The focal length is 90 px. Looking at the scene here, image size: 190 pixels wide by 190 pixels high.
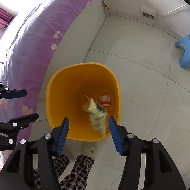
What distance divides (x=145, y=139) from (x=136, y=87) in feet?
1.204

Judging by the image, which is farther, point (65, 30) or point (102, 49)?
point (102, 49)

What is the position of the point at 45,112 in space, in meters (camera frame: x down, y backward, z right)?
(0.100, -0.464, -0.287)

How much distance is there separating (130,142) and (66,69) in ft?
0.824

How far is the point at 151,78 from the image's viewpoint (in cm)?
52.9

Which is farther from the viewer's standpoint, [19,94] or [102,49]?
[102,49]

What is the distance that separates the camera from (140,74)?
551 millimetres

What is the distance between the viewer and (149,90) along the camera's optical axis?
1.724 feet

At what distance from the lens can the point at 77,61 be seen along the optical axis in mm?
576

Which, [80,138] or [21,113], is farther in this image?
[21,113]

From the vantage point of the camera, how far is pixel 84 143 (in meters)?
0.550

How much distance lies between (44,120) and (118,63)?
62.2 cm

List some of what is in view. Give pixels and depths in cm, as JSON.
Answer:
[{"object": "yellow wrapper", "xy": [98, 117], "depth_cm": 19.7}]

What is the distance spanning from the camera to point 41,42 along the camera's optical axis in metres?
0.234

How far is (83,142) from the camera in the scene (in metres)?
0.562

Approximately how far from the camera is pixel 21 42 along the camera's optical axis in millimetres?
187

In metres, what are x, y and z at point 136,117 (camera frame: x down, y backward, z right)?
(0.147, -0.530, 0.274)

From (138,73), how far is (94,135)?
50.9 centimetres
